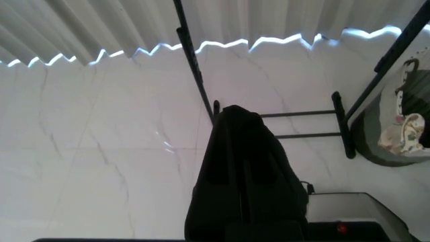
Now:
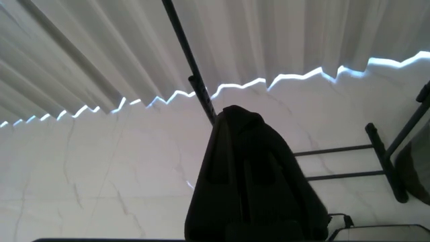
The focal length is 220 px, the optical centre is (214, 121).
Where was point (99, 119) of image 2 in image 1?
[75, 71]
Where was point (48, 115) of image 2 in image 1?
[18, 61]
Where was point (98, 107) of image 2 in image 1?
[74, 57]
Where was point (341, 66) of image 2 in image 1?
[318, 34]
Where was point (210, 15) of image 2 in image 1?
out of view
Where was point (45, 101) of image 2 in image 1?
[13, 44]
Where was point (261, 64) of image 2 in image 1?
[244, 25]
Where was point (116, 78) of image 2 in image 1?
[94, 28]
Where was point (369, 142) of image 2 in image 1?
[333, 108]
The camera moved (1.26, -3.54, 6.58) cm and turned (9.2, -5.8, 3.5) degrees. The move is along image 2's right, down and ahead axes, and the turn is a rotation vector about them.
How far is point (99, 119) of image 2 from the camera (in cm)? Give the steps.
Match in image 1: (75, 71)
Lens distortion: small
Corrected for the turn = (75, 71) rotated by (-9.2, 5.8, -3.5) degrees = (105, 116)
Parallax in x = 105 - 99 = 6 px, too small to triangulate
Depth ≈ 177.5 cm
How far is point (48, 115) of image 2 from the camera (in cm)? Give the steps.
Match in image 1: (18, 61)
Lens distortion: small
Corrected for the turn = (18, 61) rotated by (-9.2, 5.8, -3.5) degrees = (57, 111)
Parallax in x = 57 - 48 = 9 px, too small to triangulate
Depth ≈ 197.7 cm
